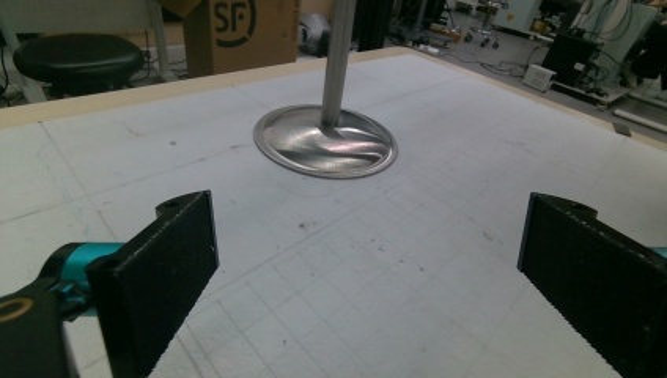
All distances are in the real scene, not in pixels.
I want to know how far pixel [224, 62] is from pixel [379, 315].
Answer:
~62.5 inches
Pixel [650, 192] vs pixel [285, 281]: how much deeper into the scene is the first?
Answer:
~6.4 inches
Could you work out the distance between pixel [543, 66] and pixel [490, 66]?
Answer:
~17.2 inches
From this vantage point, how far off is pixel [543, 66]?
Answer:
~117.8 inches
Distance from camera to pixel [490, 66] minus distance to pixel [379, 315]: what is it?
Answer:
~115.5 inches
